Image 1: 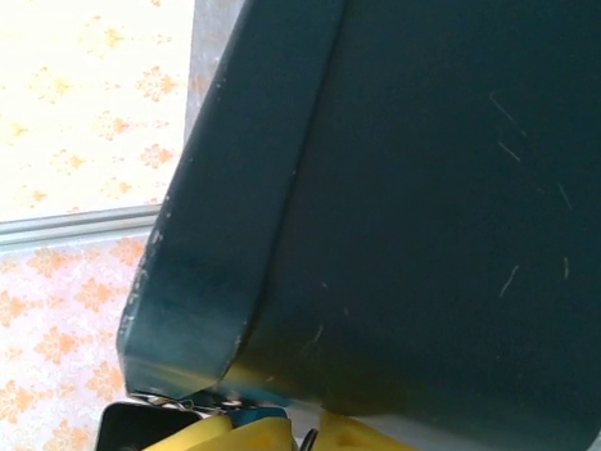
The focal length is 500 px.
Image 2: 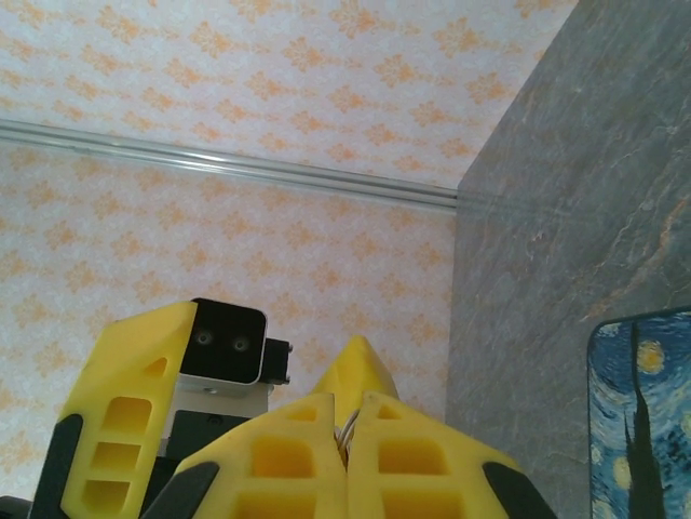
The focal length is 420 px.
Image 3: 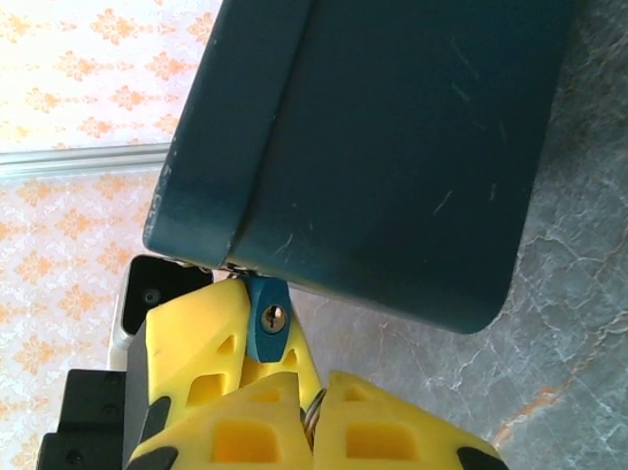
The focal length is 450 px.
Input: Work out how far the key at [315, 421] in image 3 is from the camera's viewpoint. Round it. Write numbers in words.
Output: seven centimetres
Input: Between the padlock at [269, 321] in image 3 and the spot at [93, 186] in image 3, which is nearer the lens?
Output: the padlock at [269, 321] in image 3
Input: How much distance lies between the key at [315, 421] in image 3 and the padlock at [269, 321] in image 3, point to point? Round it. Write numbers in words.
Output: six centimetres
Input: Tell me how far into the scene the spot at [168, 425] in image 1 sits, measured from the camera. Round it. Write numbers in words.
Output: twenty centimetres
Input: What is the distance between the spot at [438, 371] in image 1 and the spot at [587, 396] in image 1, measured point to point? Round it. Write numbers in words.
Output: three centimetres
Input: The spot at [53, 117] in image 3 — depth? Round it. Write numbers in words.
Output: seventy-two centimetres
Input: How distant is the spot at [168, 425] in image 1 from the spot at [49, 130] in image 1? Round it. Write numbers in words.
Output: fifty-eight centimetres
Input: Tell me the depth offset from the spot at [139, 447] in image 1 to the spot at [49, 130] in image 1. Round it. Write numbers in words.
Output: forty-seven centimetres
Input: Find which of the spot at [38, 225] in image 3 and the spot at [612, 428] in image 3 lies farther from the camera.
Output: the spot at [38, 225] in image 3
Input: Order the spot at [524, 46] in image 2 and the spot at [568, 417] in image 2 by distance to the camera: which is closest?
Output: the spot at [568, 417] in image 2
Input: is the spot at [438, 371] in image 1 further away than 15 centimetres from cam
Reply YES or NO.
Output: NO
